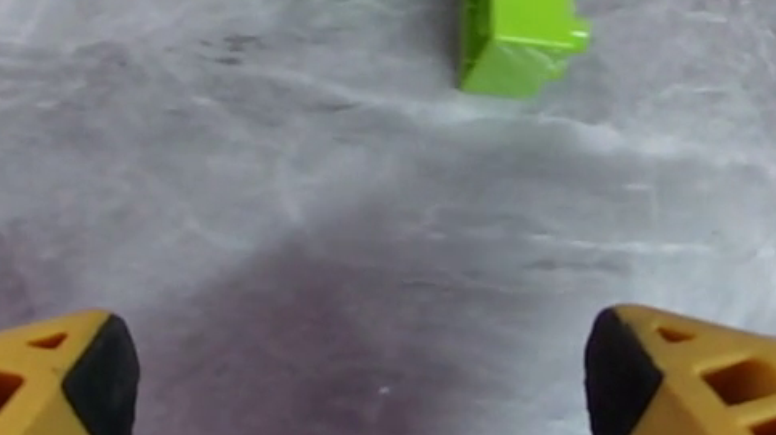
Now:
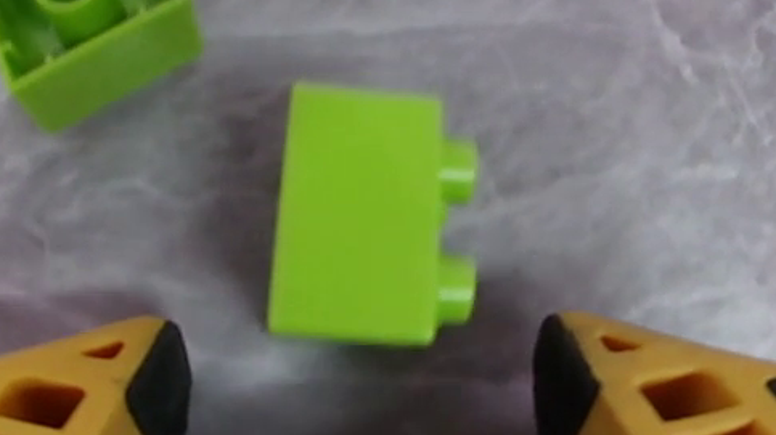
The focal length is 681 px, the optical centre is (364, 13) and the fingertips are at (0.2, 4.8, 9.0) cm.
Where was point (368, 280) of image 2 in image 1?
[539, 17]
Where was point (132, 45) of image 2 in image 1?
out of view
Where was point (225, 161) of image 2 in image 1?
out of view
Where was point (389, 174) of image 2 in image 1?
out of view
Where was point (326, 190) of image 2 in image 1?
out of view
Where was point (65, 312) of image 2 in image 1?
[325, 82]
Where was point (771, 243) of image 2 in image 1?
[750, 65]
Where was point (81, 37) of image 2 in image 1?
out of view
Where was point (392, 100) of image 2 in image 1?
out of view
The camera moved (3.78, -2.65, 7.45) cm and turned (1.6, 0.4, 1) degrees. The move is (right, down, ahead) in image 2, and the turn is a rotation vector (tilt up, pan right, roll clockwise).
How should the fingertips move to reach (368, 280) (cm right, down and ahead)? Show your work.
Same point in image 1: (539, 17)
Lens distortion: small
Corrected for the turn = (539, 17) rotated by (-1.6, -0.4, -1) degrees = (534, 33)
Disparity in y = 33 - 280 = -247 px
Pixels from centre = 33 - 13 = 20 px
Depth = (focal length * move down - pixels from centre * move ahead) / disparity = (681 * (-2.65) - 20 * 7.45) / (-247) = (-1804.65 - 149) / (-247) = -1953.65 / (-247) = 7.9 cm
Right of the camera: about 0.1 cm
Down from the camera: about 3.3 cm
Offset = (right, down, depth) - fingertips = (0.1, 3.3, 7.9) - (0.2, 4.8, 9.0) = (-0.1, -1.5, -1.1) cm
Between the fingers? no
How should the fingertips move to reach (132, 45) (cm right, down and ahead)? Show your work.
Same point in image 1: out of view, so can't triangulate
Depth by eye: about 9.8 cm
Right of the camera: about -3.5 cm
Down from the camera: about 0.5 cm
Offset = (right, down, depth) - fingertips = (-3.5, 0.5, 9.8) - (0.2, 4.8, 9.0) = (-3.7, -4.3, 0.8) cm
Between the fingers? no
